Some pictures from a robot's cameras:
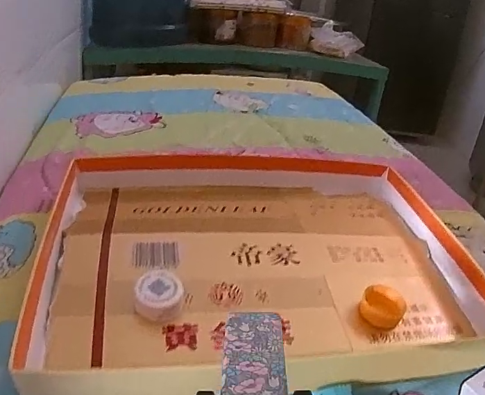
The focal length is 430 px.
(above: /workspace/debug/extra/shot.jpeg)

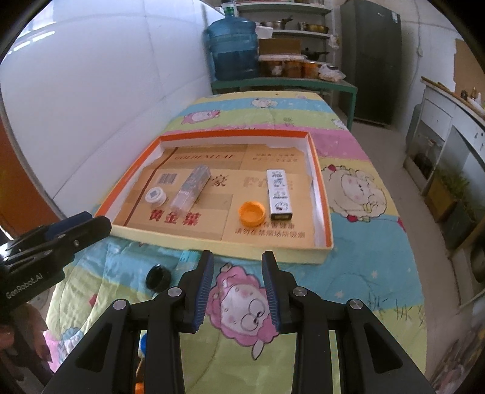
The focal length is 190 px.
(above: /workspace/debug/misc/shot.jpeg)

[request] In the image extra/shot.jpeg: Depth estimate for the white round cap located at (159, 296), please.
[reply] 0.237 m
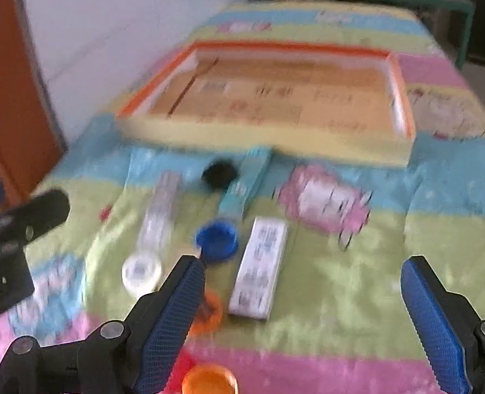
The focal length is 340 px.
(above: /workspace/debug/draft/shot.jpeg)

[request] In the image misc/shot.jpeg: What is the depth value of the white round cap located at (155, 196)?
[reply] 0.243 m
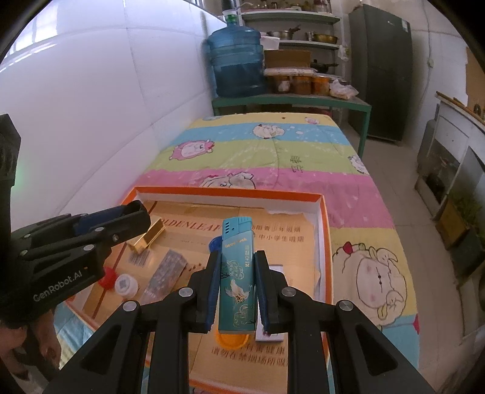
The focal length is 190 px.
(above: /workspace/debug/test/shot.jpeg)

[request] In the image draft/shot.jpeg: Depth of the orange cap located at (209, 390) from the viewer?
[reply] 0.167 m
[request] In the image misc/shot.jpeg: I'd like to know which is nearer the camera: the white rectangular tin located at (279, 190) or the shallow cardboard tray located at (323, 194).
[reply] the shallow cardboard tray
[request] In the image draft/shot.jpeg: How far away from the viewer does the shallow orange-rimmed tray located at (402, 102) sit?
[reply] 0.319 m
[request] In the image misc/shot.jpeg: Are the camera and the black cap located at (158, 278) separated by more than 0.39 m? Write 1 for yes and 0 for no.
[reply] 0
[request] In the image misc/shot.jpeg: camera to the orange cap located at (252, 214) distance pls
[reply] 0.219 m
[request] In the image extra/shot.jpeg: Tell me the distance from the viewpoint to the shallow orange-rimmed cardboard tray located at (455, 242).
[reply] 0.302 m
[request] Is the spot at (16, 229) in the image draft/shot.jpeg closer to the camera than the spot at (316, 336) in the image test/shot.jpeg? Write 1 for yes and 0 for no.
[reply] 0
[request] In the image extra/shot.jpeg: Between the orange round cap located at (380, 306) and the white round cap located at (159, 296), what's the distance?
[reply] 0.143 m
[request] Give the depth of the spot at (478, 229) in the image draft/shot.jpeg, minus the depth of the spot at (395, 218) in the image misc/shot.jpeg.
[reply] 0.032 m
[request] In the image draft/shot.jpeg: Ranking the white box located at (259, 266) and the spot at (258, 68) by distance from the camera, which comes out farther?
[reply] the spot at (258, 68)
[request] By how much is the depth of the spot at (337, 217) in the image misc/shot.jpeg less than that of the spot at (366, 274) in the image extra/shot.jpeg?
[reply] 0.088 m
